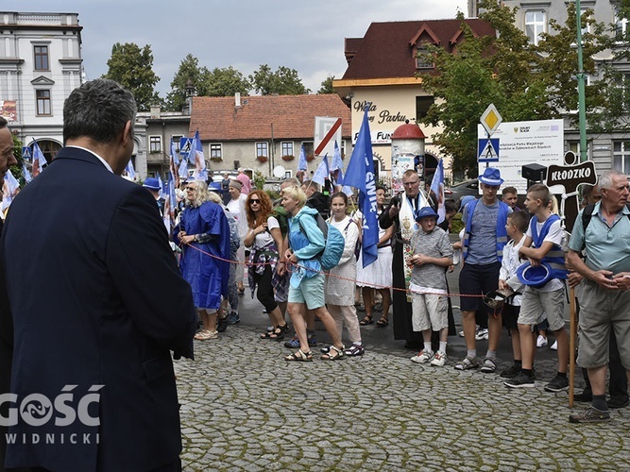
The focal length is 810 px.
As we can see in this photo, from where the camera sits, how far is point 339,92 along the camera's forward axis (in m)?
54.7

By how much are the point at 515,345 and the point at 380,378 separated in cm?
144

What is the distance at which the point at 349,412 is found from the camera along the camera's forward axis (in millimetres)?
6749

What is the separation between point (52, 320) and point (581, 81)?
87.0 ft

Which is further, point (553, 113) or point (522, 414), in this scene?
point (553, 113)

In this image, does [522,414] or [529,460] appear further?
[522,414]

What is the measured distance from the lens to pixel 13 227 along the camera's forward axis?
285cm

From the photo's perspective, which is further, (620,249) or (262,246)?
(262,246)

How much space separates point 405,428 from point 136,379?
154 inches

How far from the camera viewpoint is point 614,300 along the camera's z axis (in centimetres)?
652

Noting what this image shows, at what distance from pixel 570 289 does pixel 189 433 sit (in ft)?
11.6

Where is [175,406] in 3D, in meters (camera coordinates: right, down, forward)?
(-0.50, 0.61, 2.90)

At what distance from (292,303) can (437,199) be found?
9.86ft

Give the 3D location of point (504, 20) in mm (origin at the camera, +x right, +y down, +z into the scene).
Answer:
(7705, -8760, 32872)

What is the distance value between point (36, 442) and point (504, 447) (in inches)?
153

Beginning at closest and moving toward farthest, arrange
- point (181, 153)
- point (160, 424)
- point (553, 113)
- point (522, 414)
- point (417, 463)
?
point (160, 424) < point (417, 463) < point (522, 414) < point (181, 153) < point (553, 113)

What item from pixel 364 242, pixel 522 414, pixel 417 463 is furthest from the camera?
pixel 364 242

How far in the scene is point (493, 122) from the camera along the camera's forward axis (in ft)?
44.5

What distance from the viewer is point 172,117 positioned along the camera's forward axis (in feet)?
252

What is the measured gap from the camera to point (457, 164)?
34.6m

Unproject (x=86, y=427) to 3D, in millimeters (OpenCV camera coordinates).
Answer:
(-772, 646, 2725)

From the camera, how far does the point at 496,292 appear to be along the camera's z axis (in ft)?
26.8

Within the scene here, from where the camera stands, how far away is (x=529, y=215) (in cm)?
909
